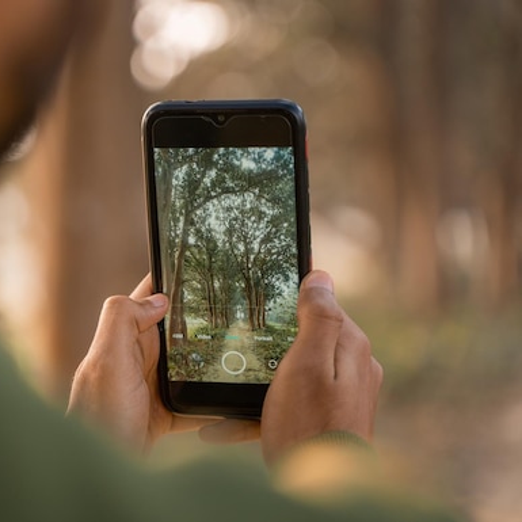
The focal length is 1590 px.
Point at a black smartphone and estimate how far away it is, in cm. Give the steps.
Pixel: (227, 247)
Opposite edges: (221, 415), (229, 101)
Size in the image = √((229 − 221)² + (415 − 101)²) = 314 px
Actual size ≈ 15.6 cm
Depth = focal length × actual size / size in the image = 1590 × 15.6 / 314 = 79.0 cm
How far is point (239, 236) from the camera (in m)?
0.787
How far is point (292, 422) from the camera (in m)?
0.717
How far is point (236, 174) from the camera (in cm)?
78.5
